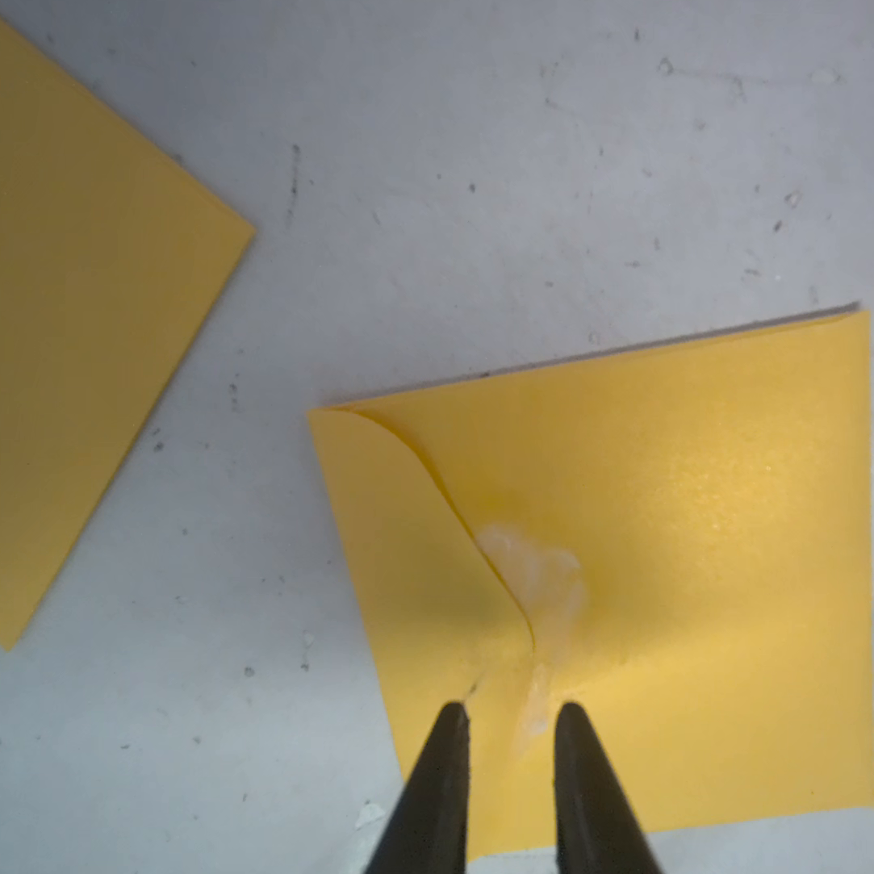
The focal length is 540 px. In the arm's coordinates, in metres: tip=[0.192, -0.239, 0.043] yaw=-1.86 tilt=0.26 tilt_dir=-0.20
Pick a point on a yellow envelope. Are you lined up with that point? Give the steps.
Yellow envelope: at (660, 537)
Spot straight below the gripper: (521, 643)
Error right in the picture ~ 0.030 m
Error up in the picture ~ 0.023 m
Picture right, in the arm's axes = (cos(yaw), sin(yaw)) = (cos(-1.86), sin(-1.86)) = (-0.285, -0.958)
Picture up, in the arm's axes = (-sin(yaw), cos(yaw)) = (0.958, -0.285)
Move = error right * picture right + error up * picture up = 0.030 * (-0.285, -0.958) + 0.023 * (0.958, -0.285) = (0.013, -0.035) m
Target = tip + move = (0.192, -0.239) + (0.013, -0.035) = (0.205, -0.274) m
Length of the move = sqrt(0.013**2 + (-0.035)**2) = 0.037 m
Lined up (within 0.02 m)? 0.037 >= 0.02, so no
